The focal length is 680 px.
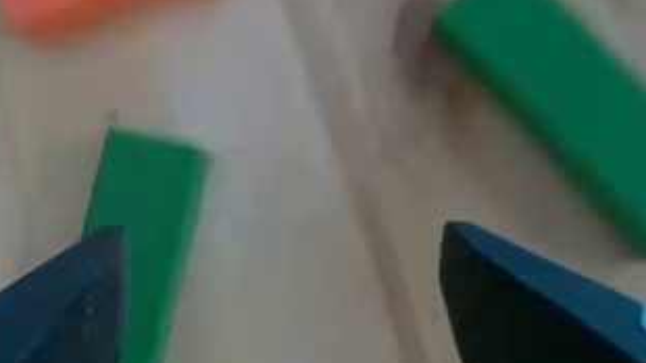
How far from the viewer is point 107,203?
15.8 centimetres

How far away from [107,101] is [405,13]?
0.08m

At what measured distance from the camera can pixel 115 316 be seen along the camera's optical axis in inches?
3.73

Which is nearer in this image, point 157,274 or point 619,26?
point 157,274

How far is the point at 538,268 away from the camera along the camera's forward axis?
0.305 feet

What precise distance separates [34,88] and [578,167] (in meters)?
0.14

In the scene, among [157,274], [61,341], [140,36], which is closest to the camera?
[61,341]

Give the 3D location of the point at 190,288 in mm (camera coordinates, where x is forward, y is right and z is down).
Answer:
(172, -34, 27)

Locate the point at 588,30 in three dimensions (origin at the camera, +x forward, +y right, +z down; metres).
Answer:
(0.167, 0.061, -0.036)

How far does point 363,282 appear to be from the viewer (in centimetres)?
17.3

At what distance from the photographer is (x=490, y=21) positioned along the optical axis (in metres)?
0.17

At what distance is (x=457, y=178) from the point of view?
17.7cm

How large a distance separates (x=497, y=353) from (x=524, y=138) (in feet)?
0.31

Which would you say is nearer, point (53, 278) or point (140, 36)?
point (53, 278)

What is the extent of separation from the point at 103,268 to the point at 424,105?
110 mm

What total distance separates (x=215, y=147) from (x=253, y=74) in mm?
22

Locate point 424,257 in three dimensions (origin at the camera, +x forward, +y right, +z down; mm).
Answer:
(174, 24, 18)

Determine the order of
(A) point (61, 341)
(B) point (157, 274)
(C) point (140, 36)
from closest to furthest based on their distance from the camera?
1. (A) point (61, 341)
2. (B) point (157, 274)
3. (C) point (140, 36)

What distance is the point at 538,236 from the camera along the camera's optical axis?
17.6 centimetres

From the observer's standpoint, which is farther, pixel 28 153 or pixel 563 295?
pixel 28 153

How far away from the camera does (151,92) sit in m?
0.18

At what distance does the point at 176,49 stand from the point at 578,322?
0.13 metres

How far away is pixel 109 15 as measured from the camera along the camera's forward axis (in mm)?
174
